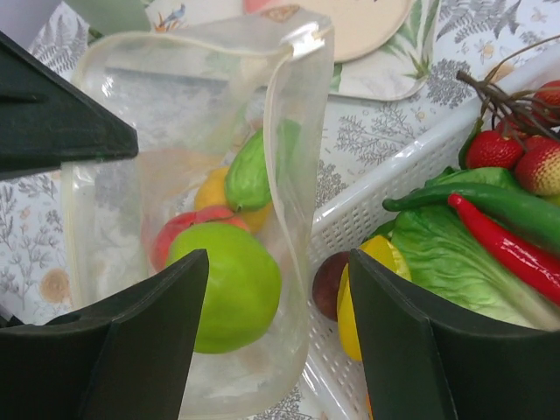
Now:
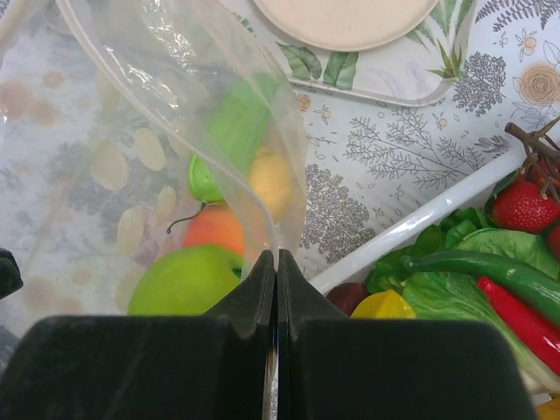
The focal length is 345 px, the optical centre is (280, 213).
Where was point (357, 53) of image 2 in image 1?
[341, 64]
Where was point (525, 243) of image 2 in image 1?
[493, 175]
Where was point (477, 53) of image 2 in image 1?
[443, 60]
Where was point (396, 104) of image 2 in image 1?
[378, 101]
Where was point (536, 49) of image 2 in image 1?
[494, 53]
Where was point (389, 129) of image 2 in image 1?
[374, 124]
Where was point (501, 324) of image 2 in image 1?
[486, 256]
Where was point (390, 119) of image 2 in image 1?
[374, 115]
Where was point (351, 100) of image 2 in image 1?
[338, 102]
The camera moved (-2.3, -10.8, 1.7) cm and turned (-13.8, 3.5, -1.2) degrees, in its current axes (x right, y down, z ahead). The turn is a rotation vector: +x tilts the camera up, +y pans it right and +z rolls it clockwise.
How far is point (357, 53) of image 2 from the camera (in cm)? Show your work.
Match in image 1: (341, 64)
Lens distortion: small
Without the rotation = (341, 64) rotated by (13.8, -3.5, 1.2) degrees = (331, -45)
Disparity in y = -45 - 53 = -98 px
Pixels from centre = -45 - 213 = -258 px
Depth = (focal length * move down - pixels from centre * move ahead) / disparity = (345 * (-10.8) - (-258) * 1.7) / (-98) = (-3726 - (-438.6)) / (-98) = -3287.4 / (-98) = 33.5 cm
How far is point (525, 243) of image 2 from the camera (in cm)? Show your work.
Match in image 1: (493, 175)
Lens distortion: small
Without the rotation = (493, 175) rotated by (13.8, -3.5, 1.2) degrees = (477, 94)
Disparity in y = 94 - 243 = -149 px
Pixels from centre = 94 - 213 = -119 px
Depth = (focal length * move down - pixels from centre * move ahead) / disparity = (345 * (-10.8) - (-119) * 1.7) / (-149) = (-3726 - (-202.3)) / (-149) = -3523.7 / (-149) = 23.6 cm
